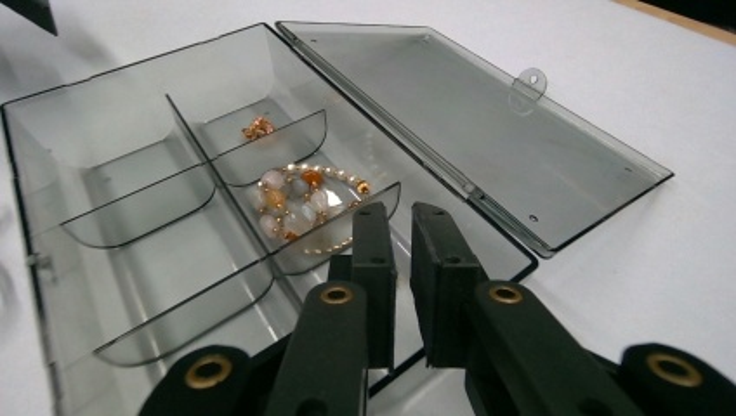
From where this photo was taken, how far away is point x=85, y=56? Tell me briefly.
Answer: Roughly 261 mm.
From where the camera stands, is point x=214, y=269 or point x=446, y=193 closer? Answer in a sentence.
Answer: Point x=446, y=193 is the nearer one.
Depth to point x=714, y=73, please. Answer in a sentence.
Answer: It's about 248 mm away.
Estimate how far point x=446, y=193 lies from point x=85, y=56 in the physical scene. Tell me briefly.
Answer: approx 277 mm
Work out whether point x=138, y=25 or point x=59, y=165 is the more distant one. Answer in a sentence.
Answer: I'd go with point x=138, y=25.
Compute the depth of point x=151, y=312 in camera coordinates. Answer in a sentence.
Answer: That's 146 mm.
